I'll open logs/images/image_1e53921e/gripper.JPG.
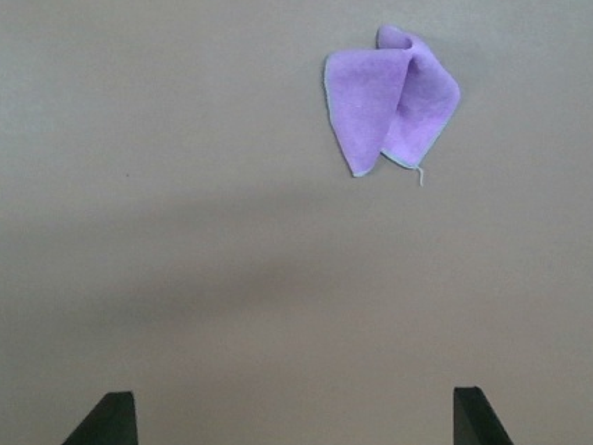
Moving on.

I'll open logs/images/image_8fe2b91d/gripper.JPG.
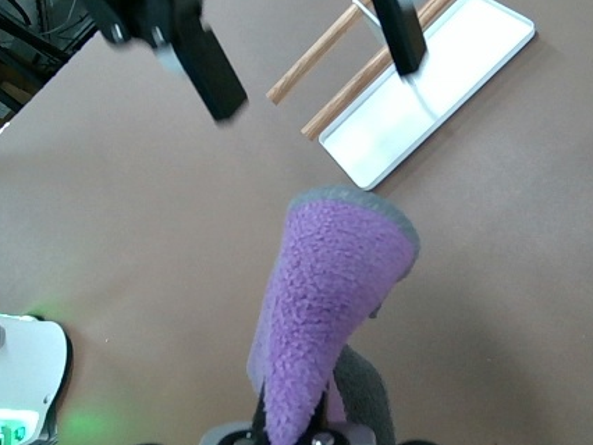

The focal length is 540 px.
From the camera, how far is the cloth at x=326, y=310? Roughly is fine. 6in
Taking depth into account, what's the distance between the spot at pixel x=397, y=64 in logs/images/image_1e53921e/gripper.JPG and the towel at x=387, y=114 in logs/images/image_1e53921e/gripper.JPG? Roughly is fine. 2in
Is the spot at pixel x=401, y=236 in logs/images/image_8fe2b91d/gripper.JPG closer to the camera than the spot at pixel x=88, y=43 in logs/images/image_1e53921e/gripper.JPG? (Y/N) Y
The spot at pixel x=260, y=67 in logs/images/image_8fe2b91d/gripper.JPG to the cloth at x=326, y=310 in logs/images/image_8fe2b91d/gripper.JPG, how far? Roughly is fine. 25in
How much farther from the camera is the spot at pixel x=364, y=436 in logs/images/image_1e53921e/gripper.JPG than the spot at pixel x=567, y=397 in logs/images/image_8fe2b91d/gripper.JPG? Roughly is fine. 12in
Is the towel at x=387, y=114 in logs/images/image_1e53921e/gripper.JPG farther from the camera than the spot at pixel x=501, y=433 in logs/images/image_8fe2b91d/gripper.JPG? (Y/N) Y
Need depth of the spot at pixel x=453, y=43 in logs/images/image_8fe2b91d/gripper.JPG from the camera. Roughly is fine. 22in
